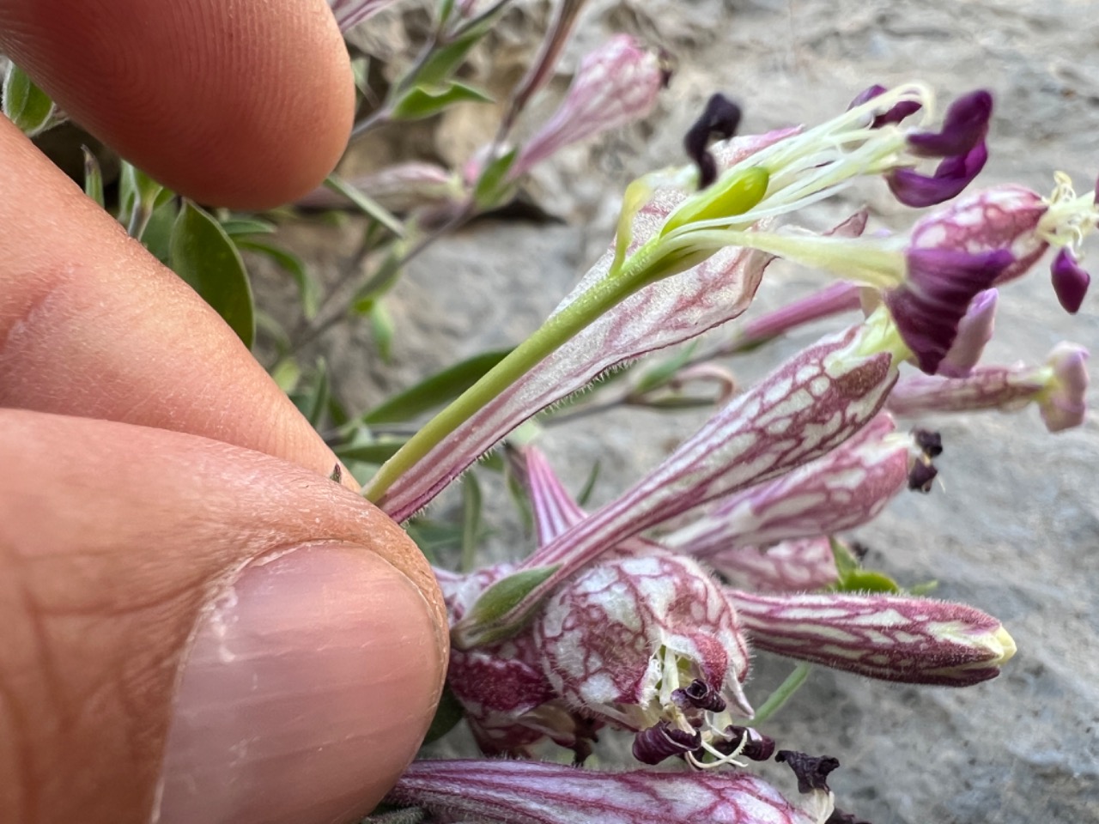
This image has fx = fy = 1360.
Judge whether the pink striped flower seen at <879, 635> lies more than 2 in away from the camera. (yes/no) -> yes
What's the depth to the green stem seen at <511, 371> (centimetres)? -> Maybe 6.0 cm.
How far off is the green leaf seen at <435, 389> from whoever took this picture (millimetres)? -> It's 96 mm away.
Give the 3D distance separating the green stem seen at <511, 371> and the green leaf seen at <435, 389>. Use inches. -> They're about 1.5 in apart.
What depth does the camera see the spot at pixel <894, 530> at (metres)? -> It's roughly 0.096 m from the lens.
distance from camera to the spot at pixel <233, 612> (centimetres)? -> The depth is 5.5 cm.
